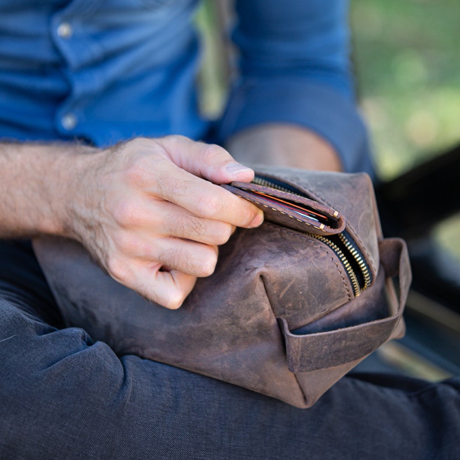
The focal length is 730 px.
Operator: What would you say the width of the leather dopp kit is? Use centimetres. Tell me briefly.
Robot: It's about 13.7 cm across.
